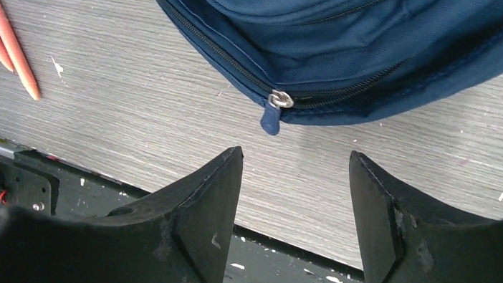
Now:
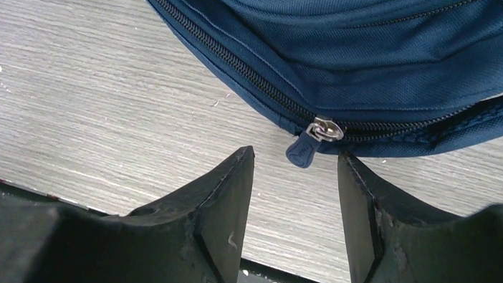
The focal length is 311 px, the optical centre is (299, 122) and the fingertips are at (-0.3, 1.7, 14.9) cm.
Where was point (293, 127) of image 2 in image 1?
[261, 99]
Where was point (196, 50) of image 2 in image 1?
[196, 45]
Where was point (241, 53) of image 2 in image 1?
[226, 46]
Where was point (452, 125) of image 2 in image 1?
[380, 97]
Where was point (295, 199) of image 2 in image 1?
[282, 174]
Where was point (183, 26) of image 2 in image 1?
[187, 28]
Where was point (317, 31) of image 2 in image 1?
[284, 28]
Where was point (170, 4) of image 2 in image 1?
[178, 12]
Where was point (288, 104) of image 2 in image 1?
[258, 83]
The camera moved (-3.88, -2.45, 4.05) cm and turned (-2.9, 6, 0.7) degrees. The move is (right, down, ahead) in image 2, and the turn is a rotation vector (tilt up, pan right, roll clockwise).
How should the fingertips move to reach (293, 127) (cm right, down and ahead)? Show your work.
In image 1: (261, 99)
Lens distortion: small
With the camera's turn undone = (261, 99) rotated by (2.9, -6, -0.7) degrees = (227, 83)
Parallax in x = 227 - 293 = -66 px
Pixels from centre = 227 - 299 = -72 px
Depth = (focal length · move right - pixels from centre · move ahead) / parallax = (311 · (-3.88) - (-72) · 4.05) / (-66) = (-1206.68 - (-291.6)) / (-66) = -915.08 / (-66) = 13.9 cm
Right of the camera = (x - centre x) · depth / focal length = (293 - 299) · 13.9 / 311 = -0.3 cm
Down from the camera = (y - centre y) · depth / focal length = (127 - 122) · 13.9 / 311 = 0.2 cm
From the fingertips = (right, down, depth) - fingertips = (-0.3, 0.2, 13.9) - (-0.3, 1.7, 14.9) = (0.0, -1.5, -1.0) cm
Between the fingers? maybe
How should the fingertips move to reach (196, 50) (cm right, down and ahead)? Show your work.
In image 1: (196, 45)
Lens distortion: small
With the camera's turn undone = (196, 45) rotated by (2.9, -6, -0.7) degrees = (156, 26)
Parallax in x = 156 - 196 = -40 px
Pixels from centre = 156 - 299 = -143 px
Depth = (focal length · move right - pixels from centre · move ahead) / parallax = (311 · (-3.88) - (-143) · 4.05) / (-40) = (-1206.68 - (-579.15)) / (-40) = -627.53 / (-40) = 15.7 cm
Right of the camera = (x - centre x) · depth / focal length = (196 - 299) · 15.7 / 311 = -5.2 cm
Down from the camera = (y - centre y) · depth / focal length = (50 - 122) · 15.7 / 311 = -3.6 cm
From the fingertips = (right, down, depth) - fingertips = (-5.2, -3.6, 15.7) - (-0.3, 1.7, 14.9) = (-4.9, -5.3, 0.8) cm
Between the fingers? no
